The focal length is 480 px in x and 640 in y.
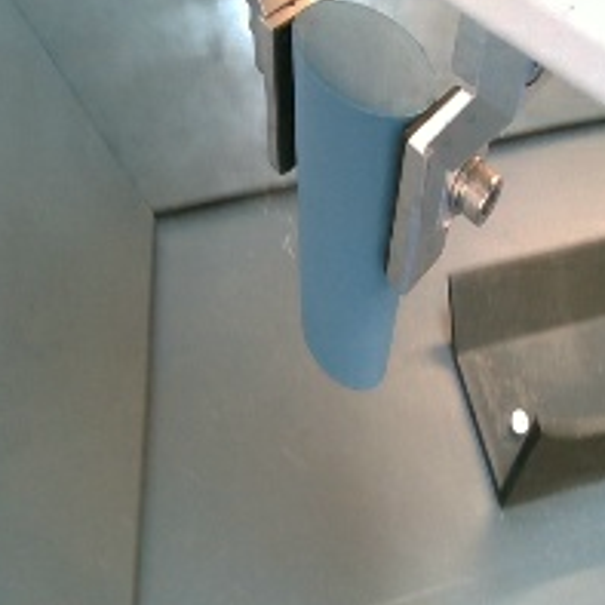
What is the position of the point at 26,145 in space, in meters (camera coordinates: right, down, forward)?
(-0.186, -0.079, 0.327)

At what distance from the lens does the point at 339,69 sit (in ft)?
0.398

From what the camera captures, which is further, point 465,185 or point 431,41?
point 431,41

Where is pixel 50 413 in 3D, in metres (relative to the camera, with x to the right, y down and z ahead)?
(-0.138, 0.046, 0.268)

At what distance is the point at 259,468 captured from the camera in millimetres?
296

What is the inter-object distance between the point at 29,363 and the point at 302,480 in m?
0.162

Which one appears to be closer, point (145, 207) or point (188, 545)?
point (188, 545)

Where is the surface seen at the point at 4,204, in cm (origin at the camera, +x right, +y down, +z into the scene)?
(-18.2, -4.5, 29.8)

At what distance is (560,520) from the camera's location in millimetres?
265

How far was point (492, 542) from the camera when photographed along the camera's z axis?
263mm

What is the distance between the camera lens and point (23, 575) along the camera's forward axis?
0.227m

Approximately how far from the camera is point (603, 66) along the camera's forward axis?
0.201 ft

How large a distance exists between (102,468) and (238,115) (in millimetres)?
225

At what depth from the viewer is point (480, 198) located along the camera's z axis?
0.110m

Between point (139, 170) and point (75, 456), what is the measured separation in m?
0.190

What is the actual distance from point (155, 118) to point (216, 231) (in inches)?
3.30

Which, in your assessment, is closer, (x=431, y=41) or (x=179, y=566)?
(x=179, y=566)

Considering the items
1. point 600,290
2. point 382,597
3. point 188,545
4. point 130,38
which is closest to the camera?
point 382,597

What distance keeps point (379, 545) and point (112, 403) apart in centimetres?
17.2

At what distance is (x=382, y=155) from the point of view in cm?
11.9

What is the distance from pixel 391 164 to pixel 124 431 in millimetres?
235

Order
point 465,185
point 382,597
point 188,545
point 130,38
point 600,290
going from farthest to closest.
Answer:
point 130,38 > point 600,290 > point 188,545 > point 382,597 > point 465,185

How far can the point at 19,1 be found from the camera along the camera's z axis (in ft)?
1.226
